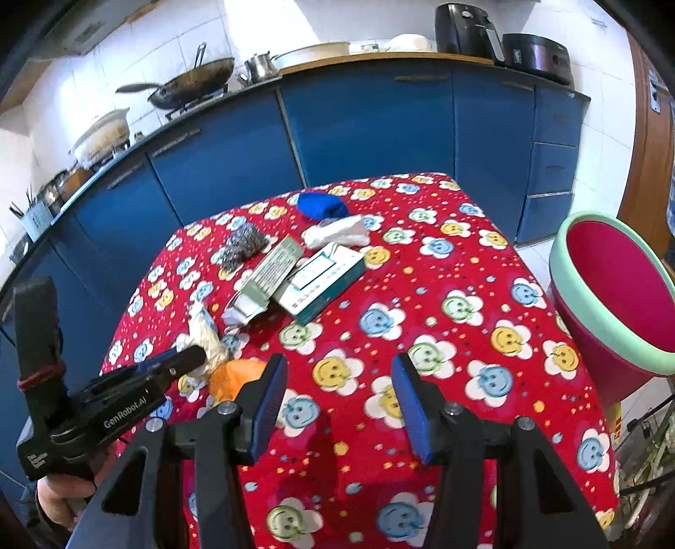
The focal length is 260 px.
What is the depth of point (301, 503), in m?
0.129
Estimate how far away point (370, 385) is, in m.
0.182
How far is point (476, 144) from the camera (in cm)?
62.8
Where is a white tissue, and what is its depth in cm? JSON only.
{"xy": [348, 231], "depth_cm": 28.8}
